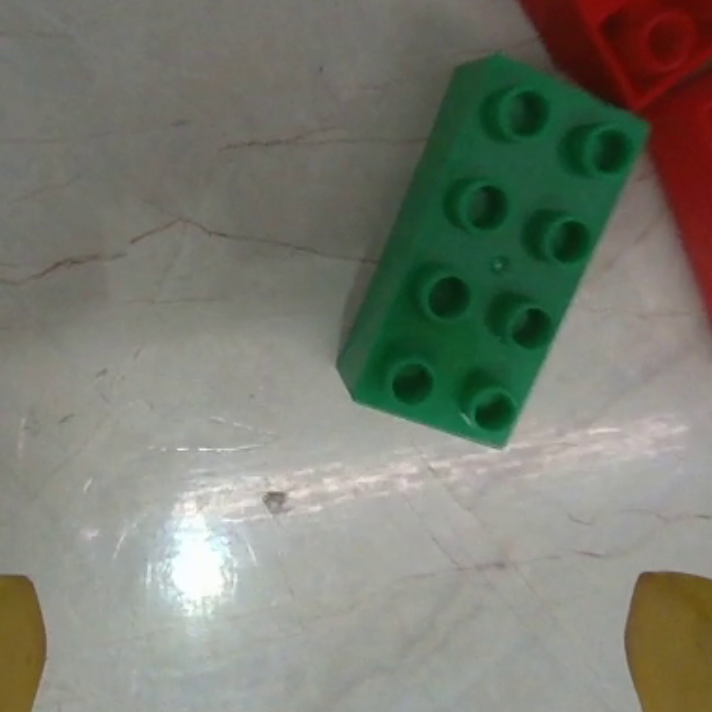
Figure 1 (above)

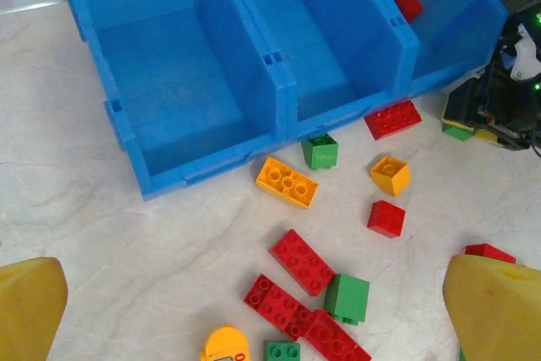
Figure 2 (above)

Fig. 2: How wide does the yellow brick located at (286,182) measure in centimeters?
4
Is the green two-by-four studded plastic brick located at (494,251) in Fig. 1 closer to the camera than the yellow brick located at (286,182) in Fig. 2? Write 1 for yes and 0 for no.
1
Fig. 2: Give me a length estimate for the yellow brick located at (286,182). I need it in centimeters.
7
